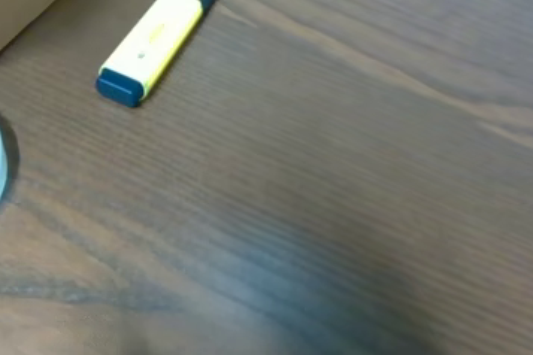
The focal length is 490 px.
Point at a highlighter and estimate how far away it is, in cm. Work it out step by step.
Position in the image: (135, 67)
Edges: (142, 18), (180, 46)
Size in the image = sqrt((180 - 142)**2 + (46 - 18)**2) = 47 px
Actual size ~ 2.5 cm
Distance from the camera = focal length * actual size / size in the image = 490 * 2.5 / 47 = 26.1 cm
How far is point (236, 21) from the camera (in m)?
0.286
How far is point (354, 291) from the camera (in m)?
0.214
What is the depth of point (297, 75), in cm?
27.3
